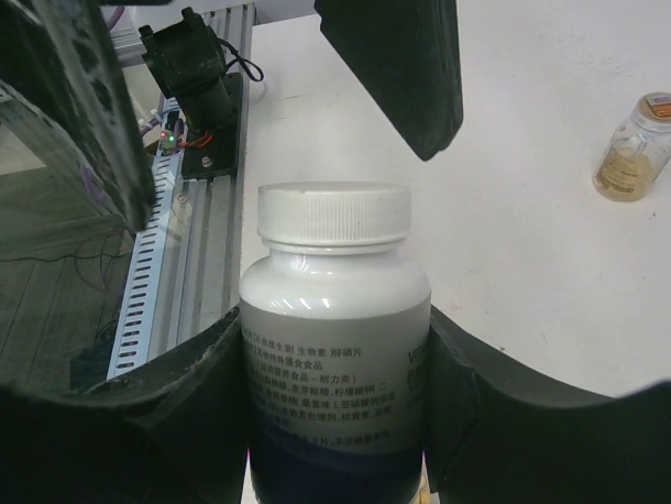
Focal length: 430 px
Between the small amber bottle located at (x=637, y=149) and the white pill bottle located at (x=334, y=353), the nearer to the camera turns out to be the white pill bottle.
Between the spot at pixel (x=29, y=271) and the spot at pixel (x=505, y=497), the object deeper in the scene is the spot at pixel (x=29, y=271).
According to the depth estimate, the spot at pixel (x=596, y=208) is 41.7 centimetres from the camera.
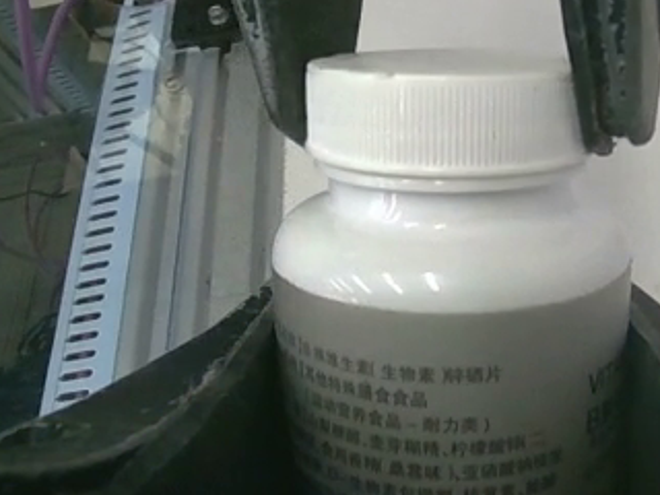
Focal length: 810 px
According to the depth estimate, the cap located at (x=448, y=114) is 9.4 centimetres from the camera.
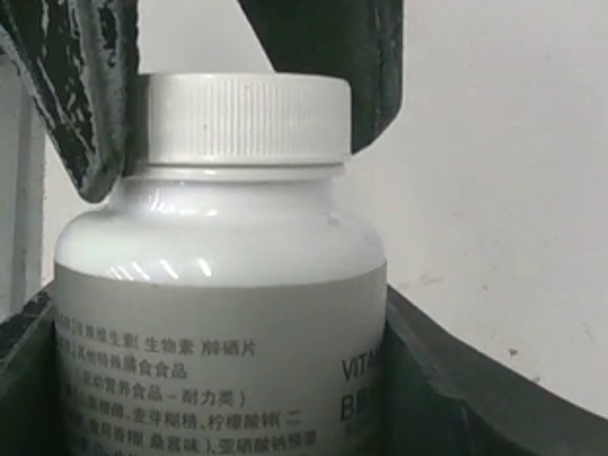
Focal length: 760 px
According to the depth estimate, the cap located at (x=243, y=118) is 9.6 centimetres from the camera.
